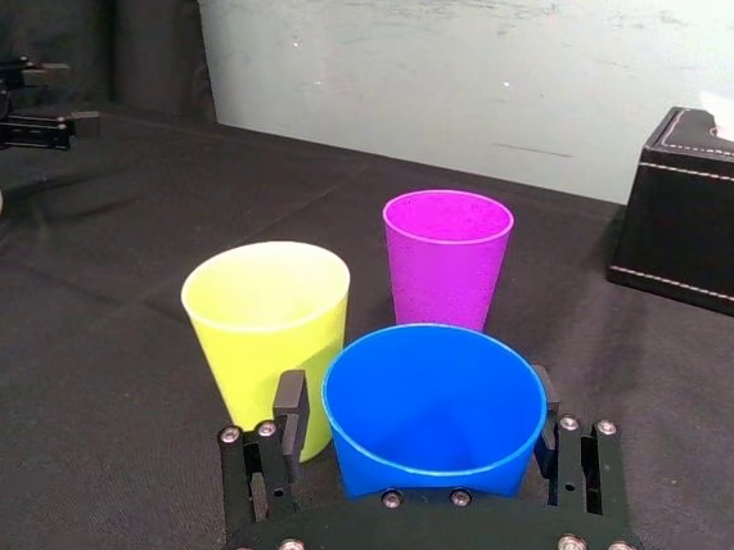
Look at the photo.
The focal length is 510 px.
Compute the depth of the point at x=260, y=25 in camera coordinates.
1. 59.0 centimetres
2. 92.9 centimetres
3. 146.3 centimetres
2
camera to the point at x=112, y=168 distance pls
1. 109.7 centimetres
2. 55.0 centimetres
2
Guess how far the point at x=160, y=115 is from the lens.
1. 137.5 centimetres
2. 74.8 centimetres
2
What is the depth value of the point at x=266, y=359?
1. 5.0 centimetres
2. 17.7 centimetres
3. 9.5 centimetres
2
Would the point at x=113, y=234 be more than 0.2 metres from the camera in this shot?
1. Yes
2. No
1
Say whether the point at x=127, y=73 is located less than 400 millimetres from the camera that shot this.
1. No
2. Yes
1
